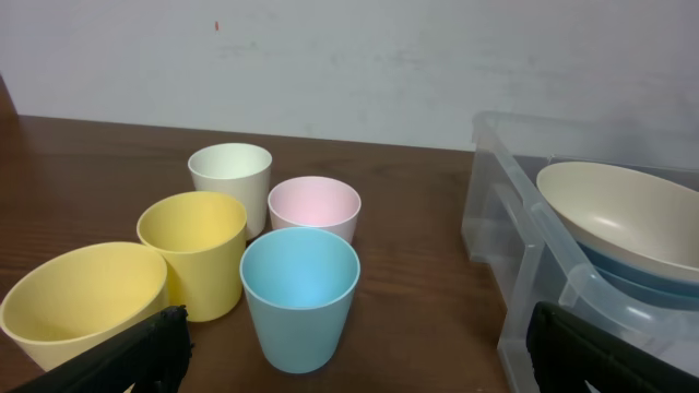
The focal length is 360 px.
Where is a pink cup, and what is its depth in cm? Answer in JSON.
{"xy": [311, 201], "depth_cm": 33.5}
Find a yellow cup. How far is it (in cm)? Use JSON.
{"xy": [190, 227], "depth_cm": 29.6}
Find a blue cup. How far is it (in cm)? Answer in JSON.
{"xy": [299, 263], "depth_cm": 27.3}
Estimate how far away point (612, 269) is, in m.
0.281
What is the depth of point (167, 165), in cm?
49.5
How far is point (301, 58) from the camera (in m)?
0.545
